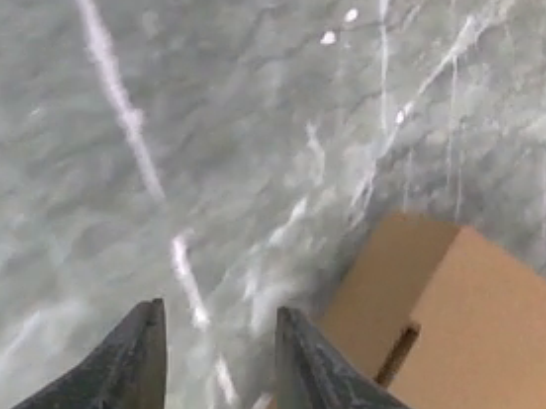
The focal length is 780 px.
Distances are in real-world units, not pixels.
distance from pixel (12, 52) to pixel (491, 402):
170 mm
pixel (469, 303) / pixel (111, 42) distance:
129 mm
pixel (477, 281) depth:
213 mm
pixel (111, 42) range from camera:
233 mm
